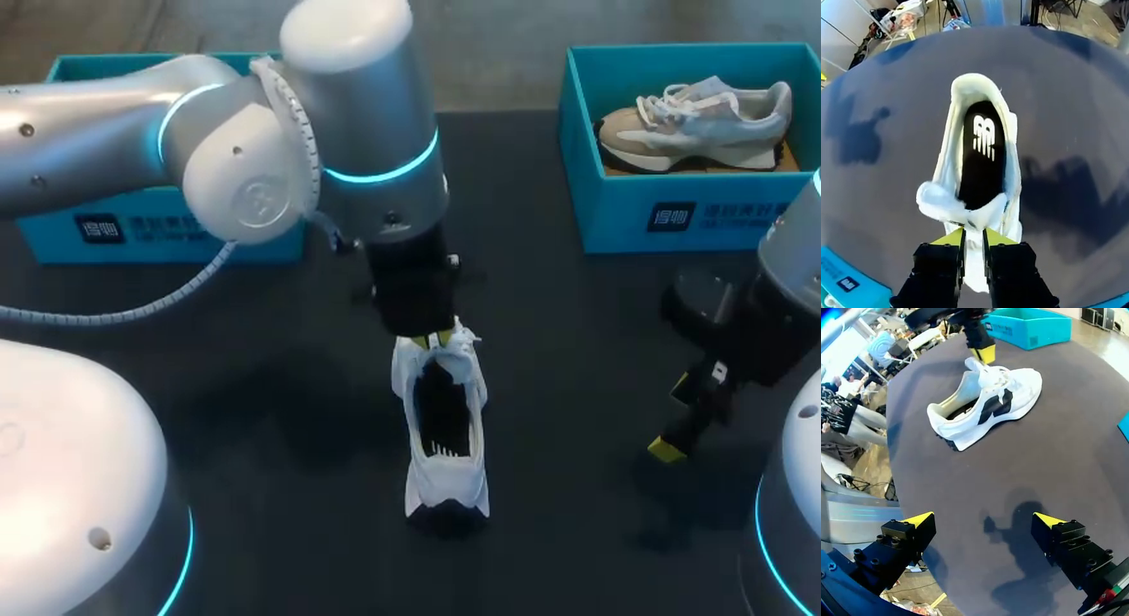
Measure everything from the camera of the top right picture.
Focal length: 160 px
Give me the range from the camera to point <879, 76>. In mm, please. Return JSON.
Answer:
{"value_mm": 323}
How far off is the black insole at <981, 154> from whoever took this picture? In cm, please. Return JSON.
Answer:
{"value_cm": 20.3}
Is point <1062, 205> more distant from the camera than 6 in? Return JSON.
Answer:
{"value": true}
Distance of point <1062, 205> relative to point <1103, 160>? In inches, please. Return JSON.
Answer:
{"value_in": 4.4}
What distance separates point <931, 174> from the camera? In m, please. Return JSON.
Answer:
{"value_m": 0.258}
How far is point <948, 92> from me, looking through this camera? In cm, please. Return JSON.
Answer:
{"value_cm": 27.4}
